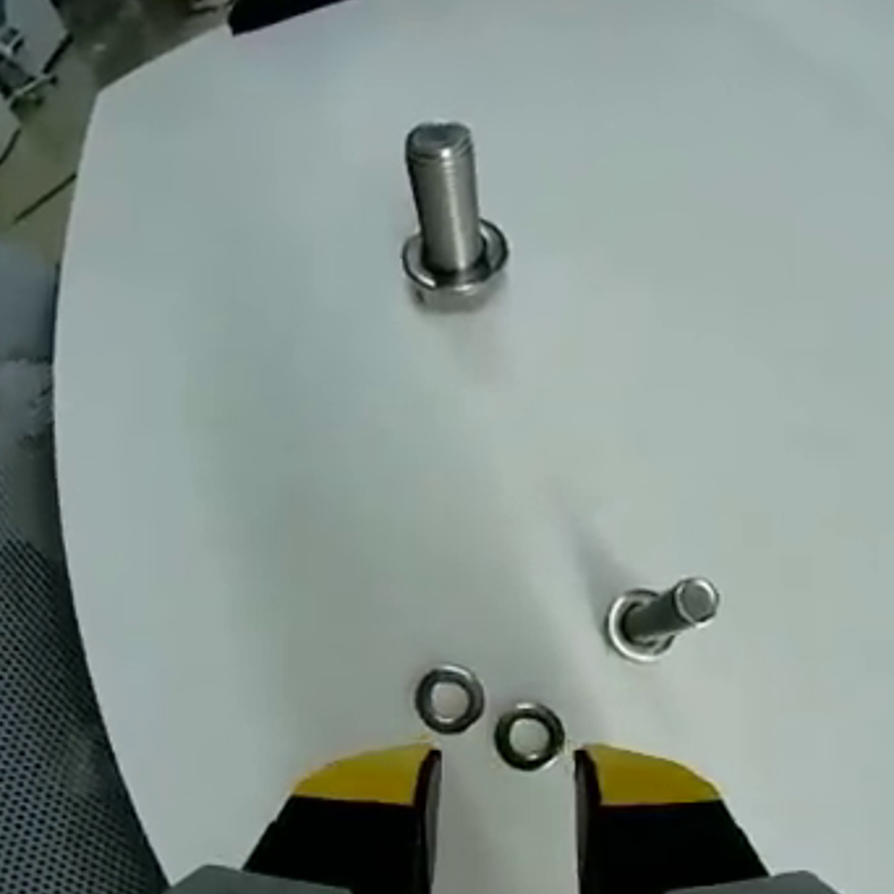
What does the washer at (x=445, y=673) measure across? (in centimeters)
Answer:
Around 2.0 cm across.
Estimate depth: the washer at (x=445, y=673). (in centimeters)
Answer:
It's about 15.6 cm away.
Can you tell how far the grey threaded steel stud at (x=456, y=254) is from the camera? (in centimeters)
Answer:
Depth: 16.9 cm.
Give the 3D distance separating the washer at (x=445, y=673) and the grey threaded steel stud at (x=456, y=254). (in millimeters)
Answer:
About 132 mm.
